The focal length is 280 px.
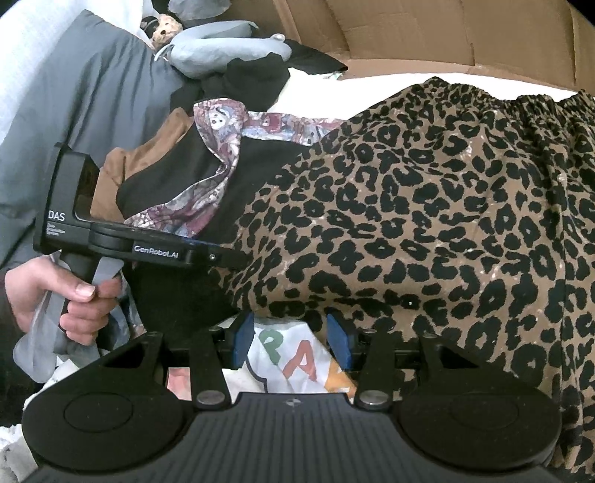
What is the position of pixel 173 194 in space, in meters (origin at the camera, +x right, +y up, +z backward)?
(-0.142, 0.068, -0.293)

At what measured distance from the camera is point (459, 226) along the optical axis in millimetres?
196

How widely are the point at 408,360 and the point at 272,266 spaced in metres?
0.153

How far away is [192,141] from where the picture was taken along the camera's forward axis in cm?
32.2

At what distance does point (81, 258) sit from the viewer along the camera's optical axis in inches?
7.07

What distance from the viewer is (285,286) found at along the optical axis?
210 millimetres

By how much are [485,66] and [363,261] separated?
1.586ft

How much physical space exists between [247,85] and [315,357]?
0.434 metres

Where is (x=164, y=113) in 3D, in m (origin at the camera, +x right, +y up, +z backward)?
(-0.285, 0.302, -0.495)

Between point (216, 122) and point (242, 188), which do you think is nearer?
point (242, 188)

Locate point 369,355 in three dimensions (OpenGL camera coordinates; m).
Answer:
(0.022, -0.031, -0.079)

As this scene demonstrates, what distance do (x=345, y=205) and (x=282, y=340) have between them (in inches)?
5.27

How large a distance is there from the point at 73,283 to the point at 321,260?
203 mm

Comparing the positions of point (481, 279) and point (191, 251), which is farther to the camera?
point (191, 251)

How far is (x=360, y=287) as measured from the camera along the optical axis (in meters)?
0.188

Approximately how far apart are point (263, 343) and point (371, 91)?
0.400 meters

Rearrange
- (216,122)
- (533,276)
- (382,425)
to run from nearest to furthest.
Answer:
1. (382,425)
2. (533,276)
3. (216,122)

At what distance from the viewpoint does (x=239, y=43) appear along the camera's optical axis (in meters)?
0.422

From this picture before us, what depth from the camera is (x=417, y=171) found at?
0.233 metres

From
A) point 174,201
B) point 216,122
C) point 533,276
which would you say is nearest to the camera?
point 533,276

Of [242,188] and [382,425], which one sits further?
[242,188]

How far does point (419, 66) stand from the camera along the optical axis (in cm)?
41.3

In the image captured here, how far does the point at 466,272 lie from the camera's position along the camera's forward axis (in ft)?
0.523
